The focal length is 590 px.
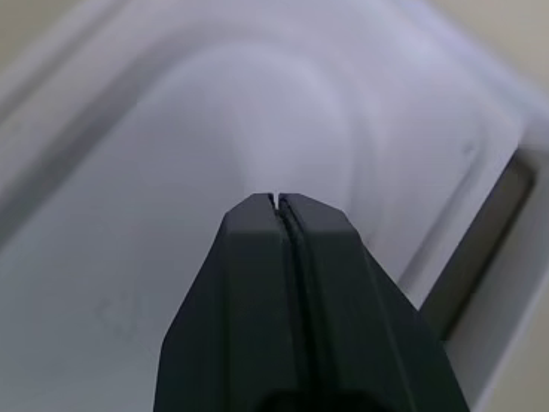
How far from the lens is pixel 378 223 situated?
0.127 m

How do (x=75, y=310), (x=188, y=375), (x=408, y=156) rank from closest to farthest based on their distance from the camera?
(x=188, y=375) < (x=75, y=310) < (x=408, y=156)

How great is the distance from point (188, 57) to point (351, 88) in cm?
3.7

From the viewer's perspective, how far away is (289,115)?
12.7cm

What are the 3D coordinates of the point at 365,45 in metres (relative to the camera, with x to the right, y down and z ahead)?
(0.021, -0.037, 0.136)

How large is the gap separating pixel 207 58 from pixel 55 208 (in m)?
0.047

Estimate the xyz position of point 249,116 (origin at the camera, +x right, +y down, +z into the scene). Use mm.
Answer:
(-5, -19, 123)

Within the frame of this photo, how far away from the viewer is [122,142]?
4.21 inches

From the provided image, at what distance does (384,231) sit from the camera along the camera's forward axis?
127 millimetres

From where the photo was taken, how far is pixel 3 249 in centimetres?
9.6

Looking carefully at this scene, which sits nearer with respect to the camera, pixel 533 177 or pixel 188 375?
pixel 188 375

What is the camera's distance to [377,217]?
0.127m

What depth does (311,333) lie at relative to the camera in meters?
0.065

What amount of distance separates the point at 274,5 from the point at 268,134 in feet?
0.106

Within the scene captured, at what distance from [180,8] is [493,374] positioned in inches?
4.00

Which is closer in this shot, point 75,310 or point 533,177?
point 75,310

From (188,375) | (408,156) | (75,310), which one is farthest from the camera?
(408,156)

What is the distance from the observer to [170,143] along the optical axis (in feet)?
0.364

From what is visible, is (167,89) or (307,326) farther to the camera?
(167,89)

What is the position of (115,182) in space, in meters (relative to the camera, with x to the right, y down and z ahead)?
(-0.029, -0.004, 0.104)

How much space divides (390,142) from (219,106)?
39 mm

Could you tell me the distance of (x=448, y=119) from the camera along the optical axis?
0.450ft
